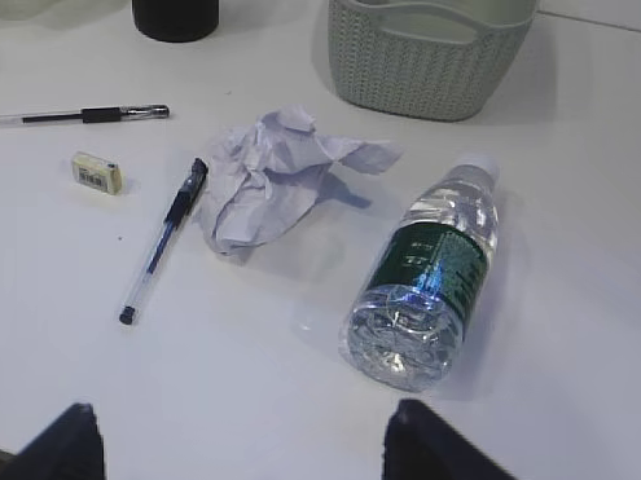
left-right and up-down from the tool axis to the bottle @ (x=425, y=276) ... 10.3 cm right; 6.4 cm down
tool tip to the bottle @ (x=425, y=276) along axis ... 21.2 cm
